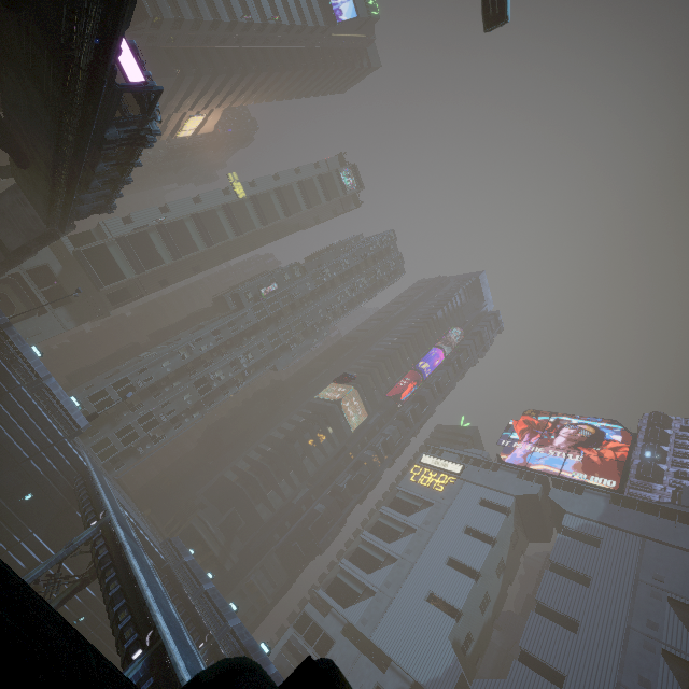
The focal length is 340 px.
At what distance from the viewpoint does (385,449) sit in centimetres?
7738

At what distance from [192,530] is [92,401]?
85.4ft

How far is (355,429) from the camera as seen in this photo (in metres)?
79.2

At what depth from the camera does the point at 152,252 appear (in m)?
52.8

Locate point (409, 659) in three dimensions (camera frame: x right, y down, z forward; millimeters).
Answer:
(8336, 40304, 44094)

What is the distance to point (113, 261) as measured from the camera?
49531 millimetres

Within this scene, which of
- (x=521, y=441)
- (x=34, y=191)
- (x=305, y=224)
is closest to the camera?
(x=34, y=191)

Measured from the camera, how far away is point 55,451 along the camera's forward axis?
32.2m

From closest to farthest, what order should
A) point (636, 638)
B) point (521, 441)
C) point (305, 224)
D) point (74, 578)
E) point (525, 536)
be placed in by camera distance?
point (74, 578), point (636, 638), point (525, 536), point (521, 441), point (305, 224)

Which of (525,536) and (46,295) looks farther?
(525,536)

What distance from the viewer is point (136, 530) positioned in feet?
120

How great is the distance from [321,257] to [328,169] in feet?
69.7

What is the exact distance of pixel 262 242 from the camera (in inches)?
2682

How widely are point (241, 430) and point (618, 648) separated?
211 ft

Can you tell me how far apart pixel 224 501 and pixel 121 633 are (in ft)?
157

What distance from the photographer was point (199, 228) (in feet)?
188

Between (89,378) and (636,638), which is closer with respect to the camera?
(636,638)

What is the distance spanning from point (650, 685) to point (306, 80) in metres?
106

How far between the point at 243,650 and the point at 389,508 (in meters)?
43.1

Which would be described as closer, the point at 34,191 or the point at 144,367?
the point at 34,191

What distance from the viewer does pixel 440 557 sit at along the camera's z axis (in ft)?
178

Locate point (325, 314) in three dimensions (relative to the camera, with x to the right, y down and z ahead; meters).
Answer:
(-3.93, -6.18, 71.94)

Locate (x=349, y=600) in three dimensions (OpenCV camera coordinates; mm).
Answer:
(763, 40287, 54281)
